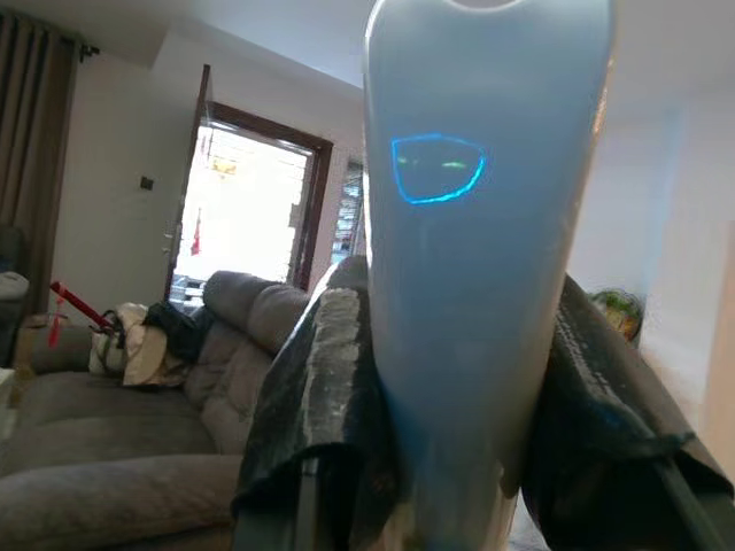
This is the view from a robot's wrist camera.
> Give the depth of the surface at column 146, row 534 relative to the camera. A rough figure will do.
33 inches
> What's the depth of the surface at column 188, row 501 in this frame? A rough figure will do.
35 inches
> What's the camera's distance to the surface at column 132, row 528? A rough figure will do.
33 inches
> Checking: how far is the surface at column 84, row 521 from my camera right now? A rough figure will do.
32 inches
> How far does the surface at column 601, row 318 sit from the surface at column 84, row 521? A rough figure will do.
40 inches
